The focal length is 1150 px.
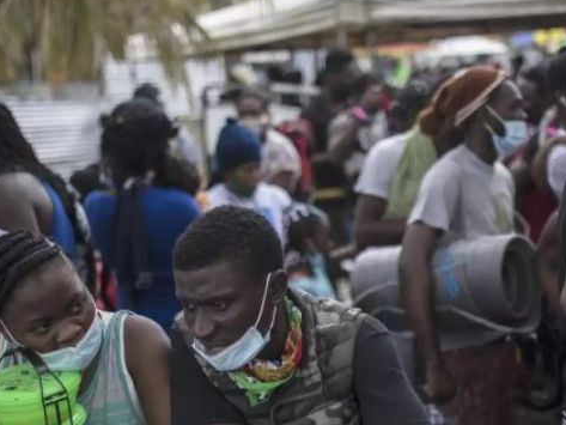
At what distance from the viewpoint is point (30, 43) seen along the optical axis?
12255 mm

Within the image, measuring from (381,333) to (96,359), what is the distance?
0.62 m

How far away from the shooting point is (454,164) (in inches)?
177

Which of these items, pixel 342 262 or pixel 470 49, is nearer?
pixel 342 262

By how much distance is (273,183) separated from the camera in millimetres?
7772

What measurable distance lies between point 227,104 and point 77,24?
27.0ft

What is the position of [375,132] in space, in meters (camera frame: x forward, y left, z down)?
(9.65, -0.78, -0.68)

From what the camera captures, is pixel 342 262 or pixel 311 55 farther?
pixel 311 55

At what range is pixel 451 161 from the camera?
450 centimetres

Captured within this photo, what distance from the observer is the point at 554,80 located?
5911mm

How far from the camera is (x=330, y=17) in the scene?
818 centimetres

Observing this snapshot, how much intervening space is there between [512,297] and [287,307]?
6.85 feet

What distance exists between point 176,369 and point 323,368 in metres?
0.32

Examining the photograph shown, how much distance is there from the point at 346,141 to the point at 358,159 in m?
0.26

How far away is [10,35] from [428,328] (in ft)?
12.8

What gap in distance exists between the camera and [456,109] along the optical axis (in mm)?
4718

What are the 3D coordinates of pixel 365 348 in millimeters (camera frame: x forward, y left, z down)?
(2403, -173, 286)

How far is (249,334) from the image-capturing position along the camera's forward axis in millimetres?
2369

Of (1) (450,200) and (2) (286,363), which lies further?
(1) (450,200)

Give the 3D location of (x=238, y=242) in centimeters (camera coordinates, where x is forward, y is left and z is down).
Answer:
(238, 9, 6)

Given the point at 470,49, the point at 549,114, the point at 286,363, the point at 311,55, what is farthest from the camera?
the point at 470,49

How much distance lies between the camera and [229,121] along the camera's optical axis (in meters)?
6.10

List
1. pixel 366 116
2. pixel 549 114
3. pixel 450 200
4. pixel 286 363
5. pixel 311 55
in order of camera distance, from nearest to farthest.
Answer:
1. pixel 286 363
2. pixel 450 200
3. pixel 549 114
4. pixel 366 116
5. pixel 311 55
